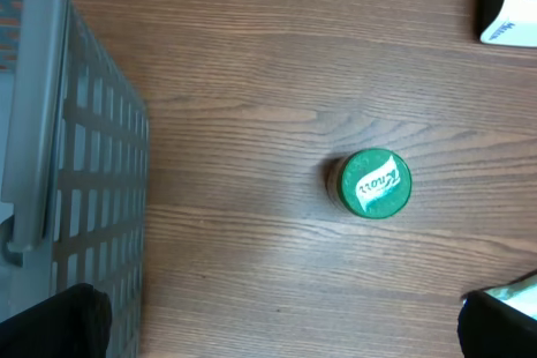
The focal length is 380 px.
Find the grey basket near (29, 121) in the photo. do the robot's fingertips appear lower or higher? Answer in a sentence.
In the photo, the robot's fingertips appear lower than the grey basket near (29, 121).
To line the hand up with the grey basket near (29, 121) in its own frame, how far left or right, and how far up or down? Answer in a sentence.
Move the gripper 9.9 cm left and 2.6 cm up.
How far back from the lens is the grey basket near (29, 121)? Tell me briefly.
Around 14.8 cm.
